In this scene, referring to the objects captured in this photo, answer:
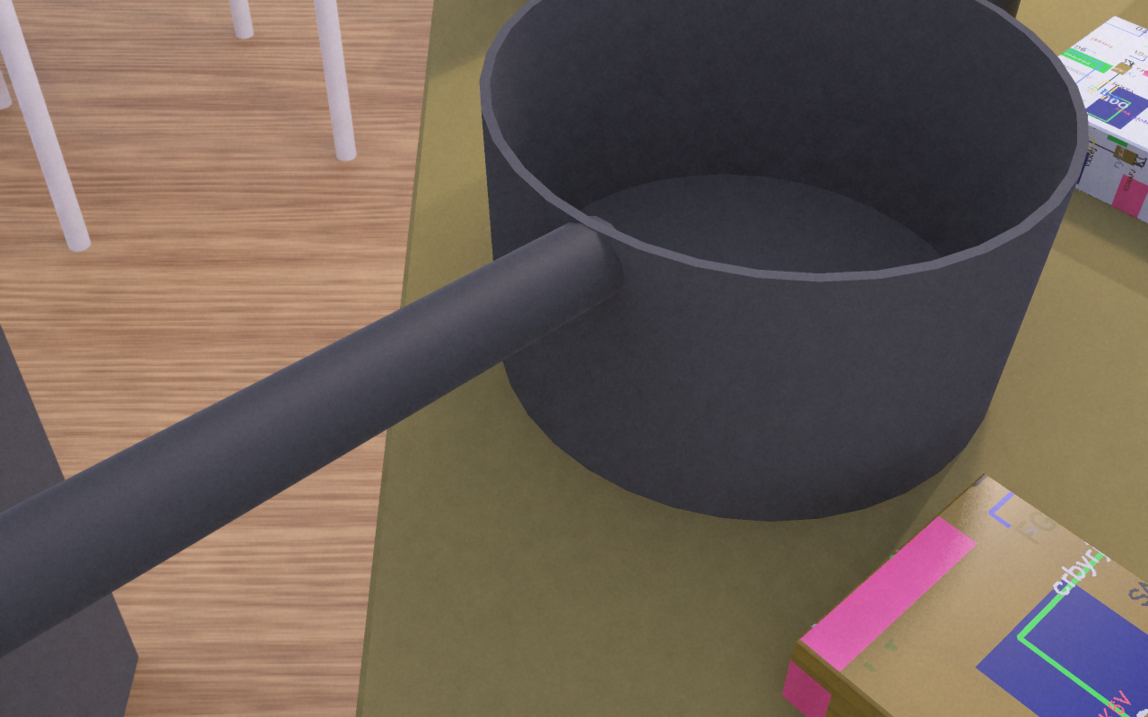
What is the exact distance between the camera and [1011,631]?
0.32m

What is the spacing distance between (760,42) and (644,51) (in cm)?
4.1

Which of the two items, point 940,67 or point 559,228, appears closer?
point 559,228

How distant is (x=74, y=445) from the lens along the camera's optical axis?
143.6 cm

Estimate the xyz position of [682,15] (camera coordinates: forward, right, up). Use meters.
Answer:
(0.438, 0.037, 0.117)

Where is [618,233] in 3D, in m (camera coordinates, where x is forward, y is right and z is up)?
(0.318, 0.011, 0.031)

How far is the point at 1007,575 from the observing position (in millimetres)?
329

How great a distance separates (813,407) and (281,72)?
1775mm

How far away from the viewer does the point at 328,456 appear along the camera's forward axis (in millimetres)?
259

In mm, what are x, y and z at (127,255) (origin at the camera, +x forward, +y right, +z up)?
(1667, -577, 133)

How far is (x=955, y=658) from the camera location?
1.022 feet

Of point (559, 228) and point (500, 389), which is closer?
point (559, 228)

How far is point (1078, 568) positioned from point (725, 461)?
0.311 ft

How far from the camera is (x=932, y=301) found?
12.53 inches

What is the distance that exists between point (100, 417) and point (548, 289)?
1.28 m

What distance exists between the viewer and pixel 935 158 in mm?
440

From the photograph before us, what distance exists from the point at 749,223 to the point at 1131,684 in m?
0.21

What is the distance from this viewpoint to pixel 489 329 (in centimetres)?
28.8

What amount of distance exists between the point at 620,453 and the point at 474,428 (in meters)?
0.05

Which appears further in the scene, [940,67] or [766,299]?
[940,67]

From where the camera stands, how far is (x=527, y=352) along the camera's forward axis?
38.1 cm

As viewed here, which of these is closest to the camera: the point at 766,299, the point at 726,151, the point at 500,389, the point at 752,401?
the point at 766,299

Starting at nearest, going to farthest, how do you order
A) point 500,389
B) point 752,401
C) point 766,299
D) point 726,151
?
point 766,299
point 752,401
point 500,389
point 726,151
